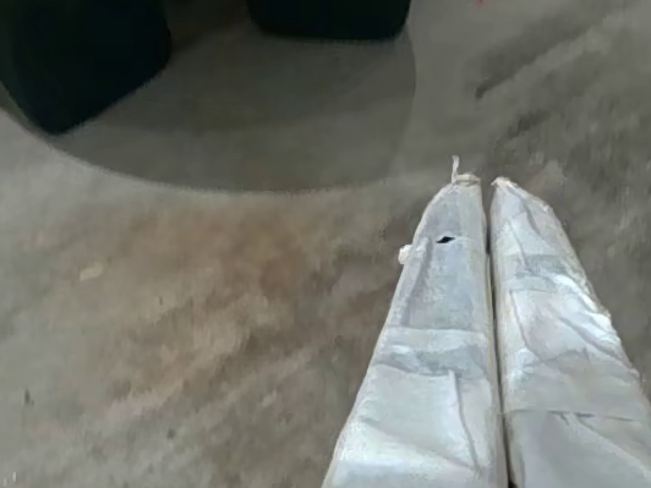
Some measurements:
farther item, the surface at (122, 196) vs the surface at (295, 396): the surface at (122, 196)
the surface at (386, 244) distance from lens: 972 mm
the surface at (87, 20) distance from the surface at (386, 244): 487 mm
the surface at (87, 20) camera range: 1064 mm
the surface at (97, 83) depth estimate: 1142 mm
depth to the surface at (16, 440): 855 mm
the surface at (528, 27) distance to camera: 1231 mm
